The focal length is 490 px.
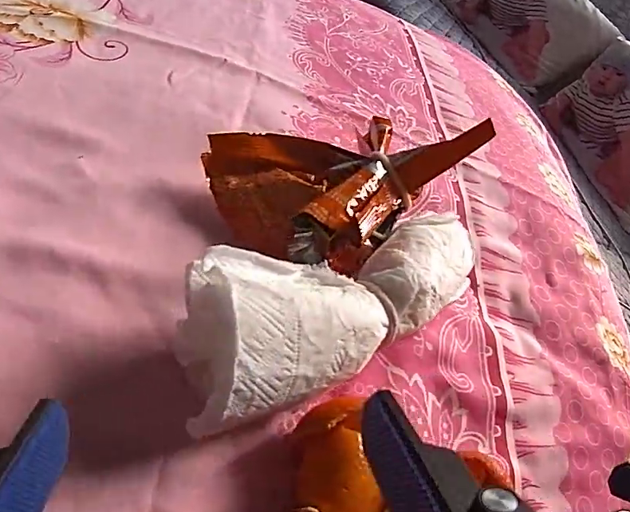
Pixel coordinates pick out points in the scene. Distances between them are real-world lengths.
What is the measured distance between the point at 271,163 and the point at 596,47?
4.129ft

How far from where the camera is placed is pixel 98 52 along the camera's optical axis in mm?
260

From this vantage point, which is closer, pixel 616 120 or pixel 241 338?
pixel 241 338

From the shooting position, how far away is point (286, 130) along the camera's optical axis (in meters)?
0.28

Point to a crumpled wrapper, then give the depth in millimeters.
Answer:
(318,191), 222 millimeters

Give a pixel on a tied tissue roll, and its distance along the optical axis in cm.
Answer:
(294,326), 15.4 cm

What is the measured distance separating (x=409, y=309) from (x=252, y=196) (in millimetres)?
85

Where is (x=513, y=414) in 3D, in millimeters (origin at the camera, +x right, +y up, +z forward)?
(110, -81, 239)

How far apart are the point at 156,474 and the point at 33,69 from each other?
0.735 feet

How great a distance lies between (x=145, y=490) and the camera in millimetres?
141

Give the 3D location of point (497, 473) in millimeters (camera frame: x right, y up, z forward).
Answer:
(76, -83, 172)

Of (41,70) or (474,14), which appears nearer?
(41,70)

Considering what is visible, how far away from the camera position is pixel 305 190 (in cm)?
22.2

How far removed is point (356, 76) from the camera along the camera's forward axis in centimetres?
37.6

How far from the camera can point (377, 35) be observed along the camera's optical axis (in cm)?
44.0

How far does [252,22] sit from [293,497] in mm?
337

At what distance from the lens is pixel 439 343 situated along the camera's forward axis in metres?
0.24

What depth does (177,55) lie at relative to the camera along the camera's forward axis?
0.29 metres

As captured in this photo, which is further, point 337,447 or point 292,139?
point 292,139
